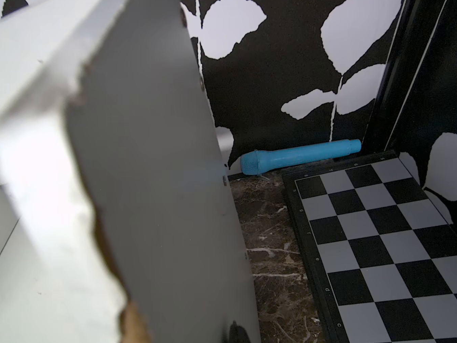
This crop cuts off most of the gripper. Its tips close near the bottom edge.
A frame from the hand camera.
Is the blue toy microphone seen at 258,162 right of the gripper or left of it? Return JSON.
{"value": "right"}
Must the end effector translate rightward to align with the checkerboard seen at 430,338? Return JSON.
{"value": true}
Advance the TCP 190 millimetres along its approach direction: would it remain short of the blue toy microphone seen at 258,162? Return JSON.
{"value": true}
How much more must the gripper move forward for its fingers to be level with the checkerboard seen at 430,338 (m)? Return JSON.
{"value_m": 0.098}
